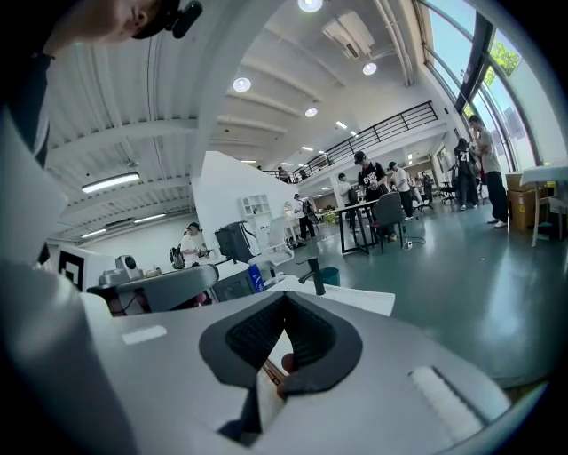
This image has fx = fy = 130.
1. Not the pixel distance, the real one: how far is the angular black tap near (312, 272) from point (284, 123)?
Between the angular black tap near (312, 272) and point (284, 123), the distance is 783.8 centimetres.
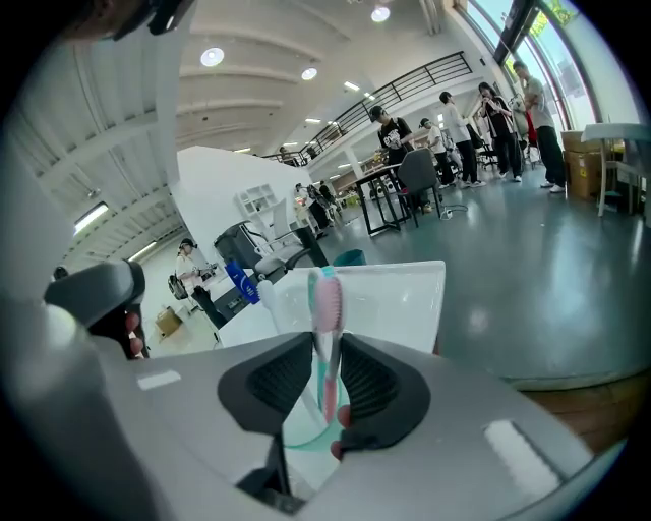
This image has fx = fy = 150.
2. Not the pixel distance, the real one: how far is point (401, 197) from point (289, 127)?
Between point (401, 197) and point (289, 127), the distance is 729.3 centimetres.
